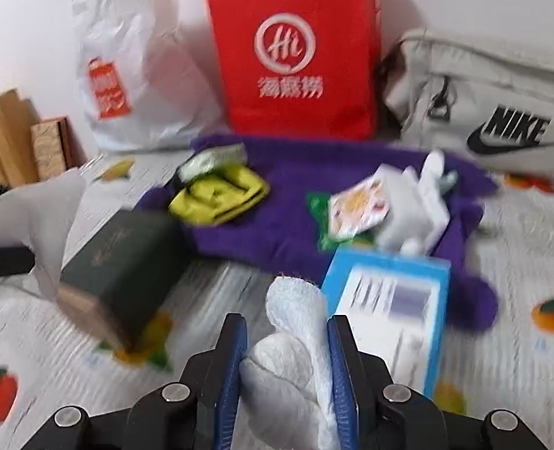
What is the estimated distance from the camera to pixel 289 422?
0.10 m

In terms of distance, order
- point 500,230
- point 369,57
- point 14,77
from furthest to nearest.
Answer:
1. point 14,77
2. point 369,57
3. point 500,230

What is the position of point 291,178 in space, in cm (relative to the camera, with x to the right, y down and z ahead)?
(1.9, -6.0, 45.8)

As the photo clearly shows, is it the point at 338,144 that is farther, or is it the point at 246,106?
the point at 246,106

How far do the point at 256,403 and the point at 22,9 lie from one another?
1.07 metres

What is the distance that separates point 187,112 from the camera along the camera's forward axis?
0.53m

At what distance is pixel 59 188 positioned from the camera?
204mm

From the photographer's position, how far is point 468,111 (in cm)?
40.1

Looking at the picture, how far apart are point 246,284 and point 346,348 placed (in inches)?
9.50

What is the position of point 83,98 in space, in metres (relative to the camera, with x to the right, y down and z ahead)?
(-0.348, -0.229, 0.548)

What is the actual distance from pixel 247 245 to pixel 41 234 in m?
0.17

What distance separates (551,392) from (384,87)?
44.3 centimetres

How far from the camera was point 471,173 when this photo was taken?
378 mm

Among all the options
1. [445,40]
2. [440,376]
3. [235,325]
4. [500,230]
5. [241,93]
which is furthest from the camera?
[241,93]

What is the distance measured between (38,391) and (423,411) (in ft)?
1.06

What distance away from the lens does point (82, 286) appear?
26.2cm

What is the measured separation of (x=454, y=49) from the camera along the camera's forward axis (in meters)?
0.38

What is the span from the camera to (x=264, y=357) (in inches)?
4.25

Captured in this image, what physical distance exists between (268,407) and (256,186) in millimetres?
331

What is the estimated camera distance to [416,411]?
0.07 meters

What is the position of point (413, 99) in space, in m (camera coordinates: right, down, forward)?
(0.188, -0.175, 0.452)

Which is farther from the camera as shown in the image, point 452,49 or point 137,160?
point 137,160

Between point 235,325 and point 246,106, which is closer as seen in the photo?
point 235,325
